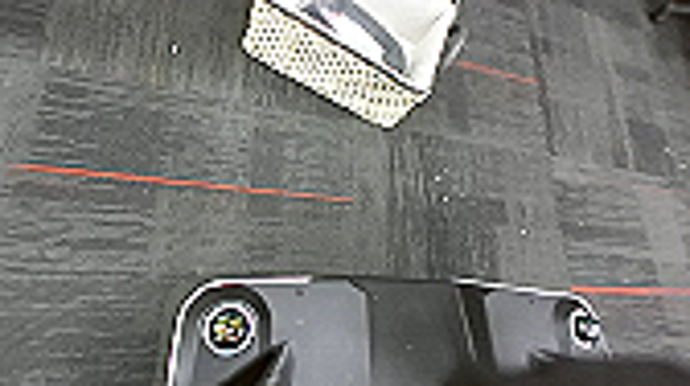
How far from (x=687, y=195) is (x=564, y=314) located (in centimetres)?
112.1

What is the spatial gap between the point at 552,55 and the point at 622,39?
441 millimetres

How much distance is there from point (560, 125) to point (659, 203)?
1.474ft

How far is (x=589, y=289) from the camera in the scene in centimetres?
100.1

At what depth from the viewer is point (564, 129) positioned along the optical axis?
113.6 centimetres

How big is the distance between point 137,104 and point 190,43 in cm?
18.1

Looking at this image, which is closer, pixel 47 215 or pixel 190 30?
pixel 47 215

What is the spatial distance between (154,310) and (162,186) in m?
0.220

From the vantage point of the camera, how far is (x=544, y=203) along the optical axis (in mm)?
1025

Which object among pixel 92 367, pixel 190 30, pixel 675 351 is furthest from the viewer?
pixel 675 351

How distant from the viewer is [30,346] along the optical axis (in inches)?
21.79

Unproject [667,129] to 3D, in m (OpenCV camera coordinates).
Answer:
(1.203, -0.271, 1.344)

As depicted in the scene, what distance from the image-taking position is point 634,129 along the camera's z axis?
4.164 ft

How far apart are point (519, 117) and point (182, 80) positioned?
910mm

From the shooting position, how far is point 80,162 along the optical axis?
641 mm

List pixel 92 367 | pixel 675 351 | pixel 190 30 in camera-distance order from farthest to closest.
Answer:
pixel 675 351, pixel 190 30, pixel 92 367

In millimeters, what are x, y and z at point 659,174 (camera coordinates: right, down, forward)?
(1089, -97, 1249)

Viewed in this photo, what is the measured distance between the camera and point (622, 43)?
138.9cm

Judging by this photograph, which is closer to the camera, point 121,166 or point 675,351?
point 121,166

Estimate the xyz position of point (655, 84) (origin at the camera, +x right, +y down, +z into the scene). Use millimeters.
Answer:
(1203, -455, 1397)

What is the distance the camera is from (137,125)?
0.693 m

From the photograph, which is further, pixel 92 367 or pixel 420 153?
pixel 420 153

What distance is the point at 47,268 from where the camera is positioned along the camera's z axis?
1.922 ft
